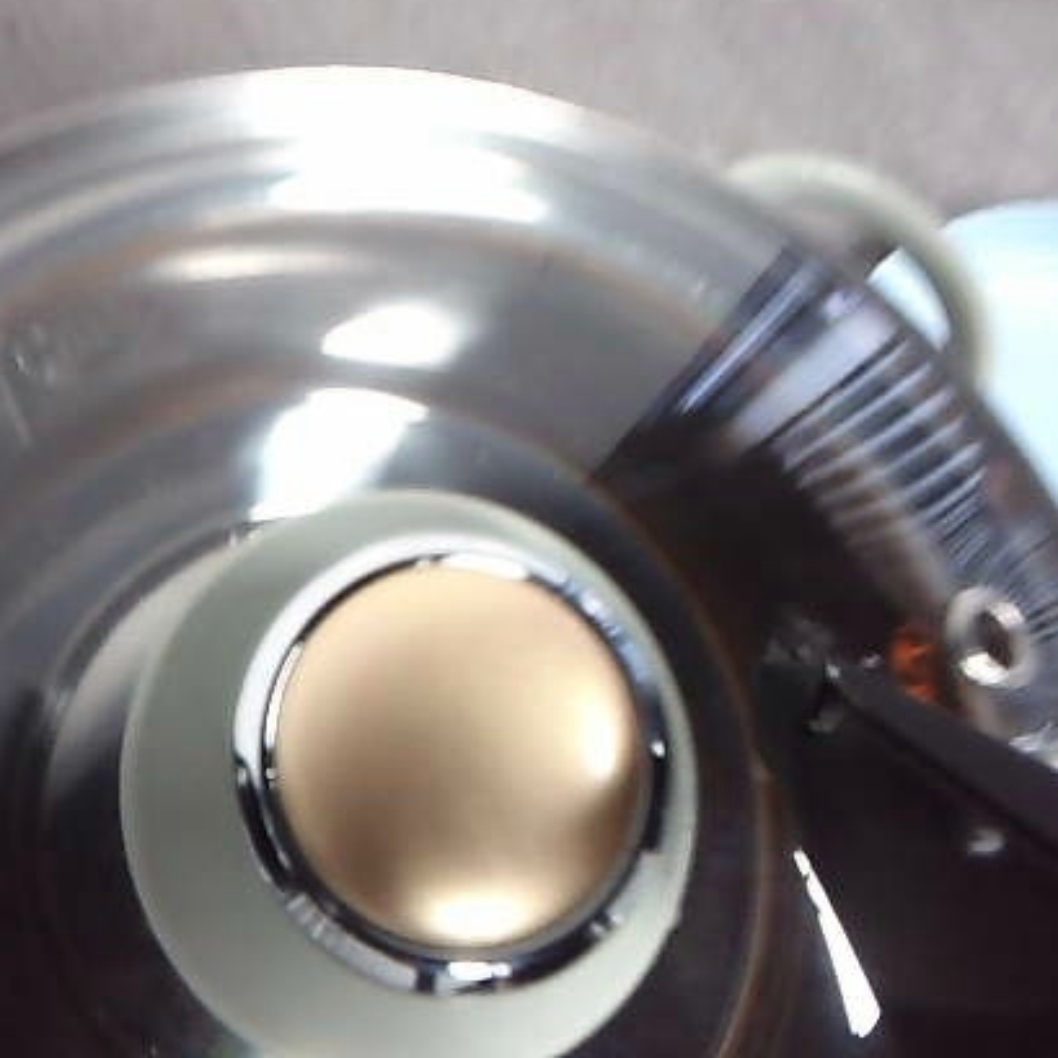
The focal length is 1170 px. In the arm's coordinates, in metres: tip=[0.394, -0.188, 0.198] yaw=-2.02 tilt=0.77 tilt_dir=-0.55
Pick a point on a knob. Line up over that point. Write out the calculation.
Knob: pixel (464, 761)
Where the gripper would land: (365, 676)
Error right in the image: about 0.007 m
Error up in the image: about -0.012 m
Image right, in the arm's axes = (cos(yaw), sin(yaw)) = (cos(-2.02), sin(-2.02)) = (-0.434, -0.901)
Image up, in the arm's axes = (-sin(yaw), cos(yaw)) = (0.901, -0.434)
Move = error right * image right + error up * image up = 0.007 * (-0.434, -0.901) + (-0.012) * (0.901, -0.434) = (-0.014, -0.001) m
Target = tip + move = (0.394, -0.188) + (-0.014, -0.001) = (0.380, -0.189) m
Length of the move = sqrt((-0.014)^2 + (-0.001)^2) = 0.014 m
Lined up before the move (within 0.02 m)? 0.014 < 0.02, so yes
